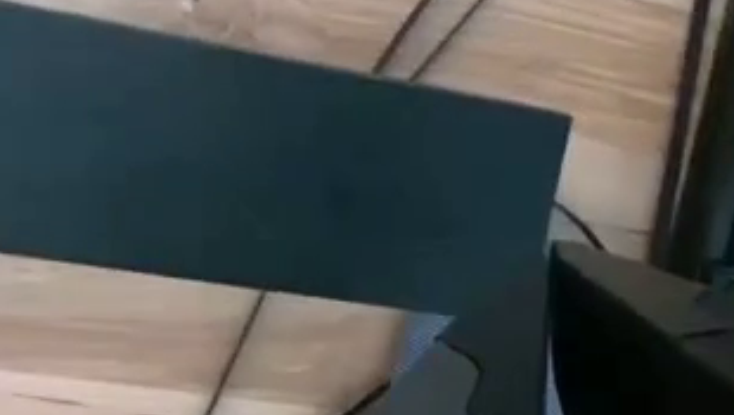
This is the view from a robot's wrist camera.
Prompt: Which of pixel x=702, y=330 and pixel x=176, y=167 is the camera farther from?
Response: pixel x=176, y=167

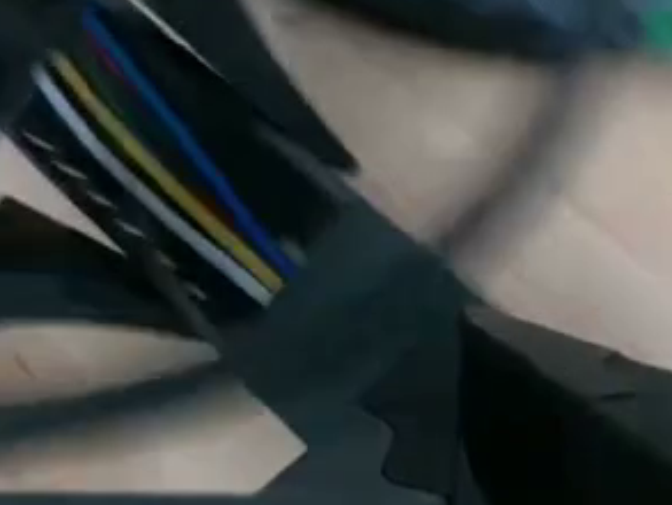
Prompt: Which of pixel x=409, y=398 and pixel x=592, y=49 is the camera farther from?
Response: pixel x=592, y=49

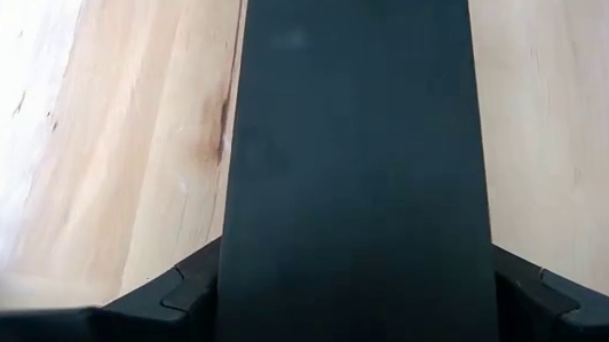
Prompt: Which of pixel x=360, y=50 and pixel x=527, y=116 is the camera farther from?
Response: pixel x=527, y=116

